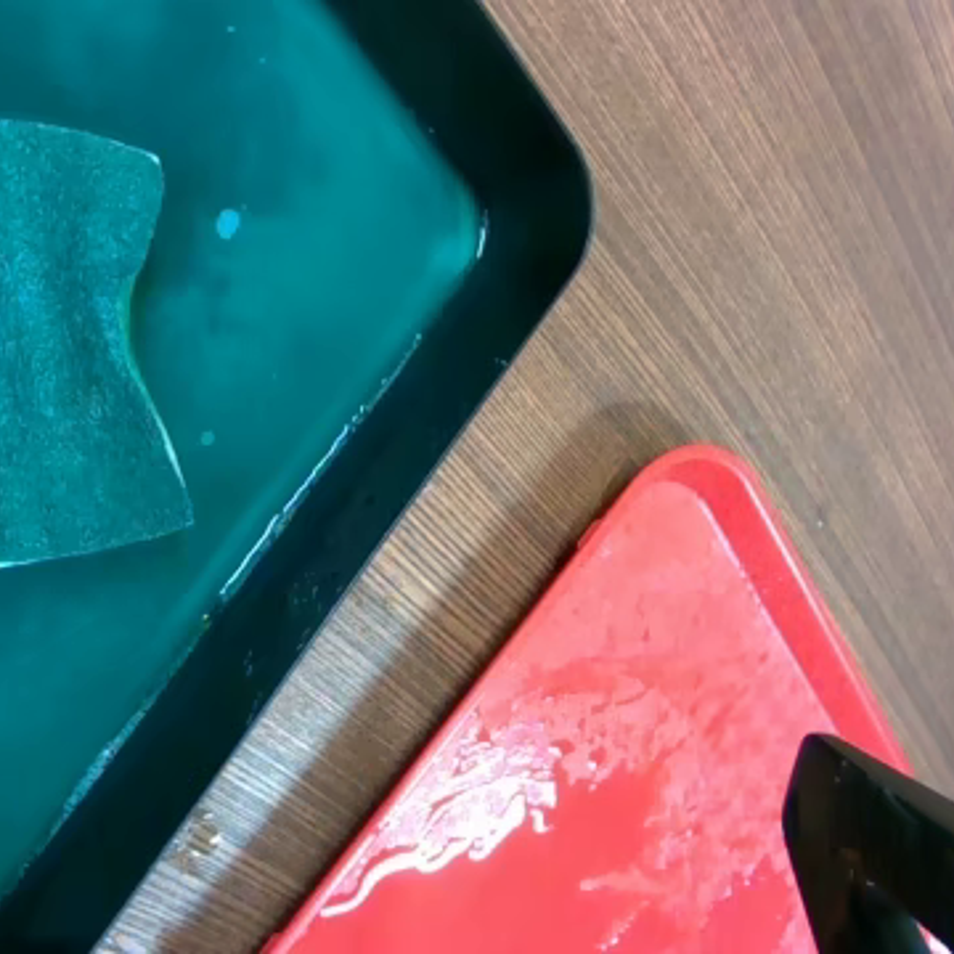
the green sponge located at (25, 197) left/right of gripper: left
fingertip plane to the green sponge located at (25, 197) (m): 0.11
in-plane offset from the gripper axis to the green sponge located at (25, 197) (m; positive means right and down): (-0.07, -0.05)
